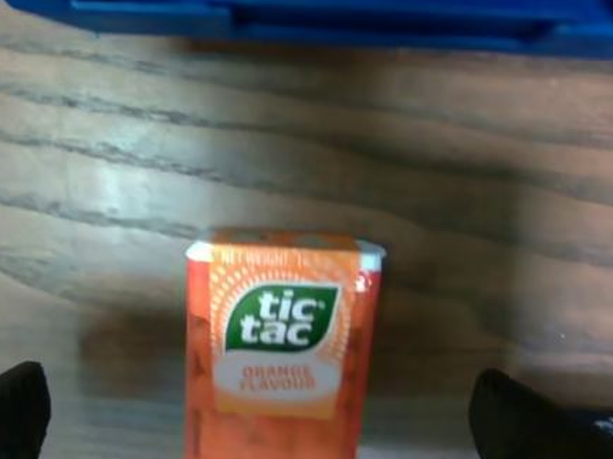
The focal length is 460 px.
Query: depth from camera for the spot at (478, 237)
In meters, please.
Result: Around 0.108m.
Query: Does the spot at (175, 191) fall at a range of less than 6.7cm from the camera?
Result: no
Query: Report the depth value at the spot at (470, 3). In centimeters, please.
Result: 9.7cm, roughly.
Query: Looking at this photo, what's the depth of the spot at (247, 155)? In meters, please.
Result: Its depth is about 0.100m.
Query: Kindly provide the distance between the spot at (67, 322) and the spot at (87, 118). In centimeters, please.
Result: They're about 4.7cm apart.
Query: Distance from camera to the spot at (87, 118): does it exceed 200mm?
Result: no
